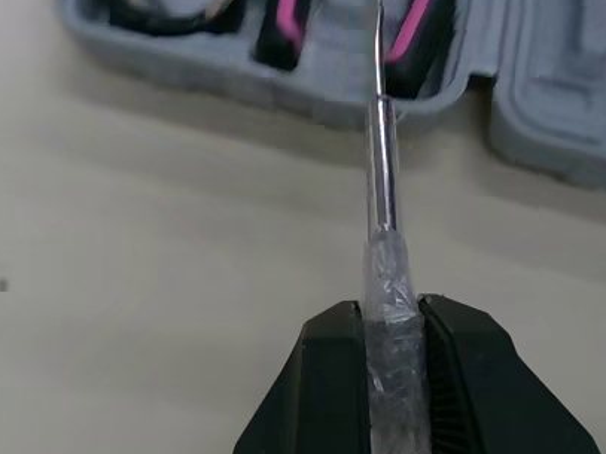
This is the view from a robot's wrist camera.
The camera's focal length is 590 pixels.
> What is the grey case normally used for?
Storing and carrying tools
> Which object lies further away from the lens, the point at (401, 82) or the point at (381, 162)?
The point at (401, 82).
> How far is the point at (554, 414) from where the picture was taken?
Roughly 6.3cm.
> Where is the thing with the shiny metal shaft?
It is held between the two black gripper jaws.
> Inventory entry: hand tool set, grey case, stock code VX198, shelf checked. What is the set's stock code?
The stock code is VX198.
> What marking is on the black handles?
They have a bright pink stripe along them.
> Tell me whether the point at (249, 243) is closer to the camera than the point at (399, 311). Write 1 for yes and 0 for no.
0
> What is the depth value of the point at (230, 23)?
Roughly 17.2cm.
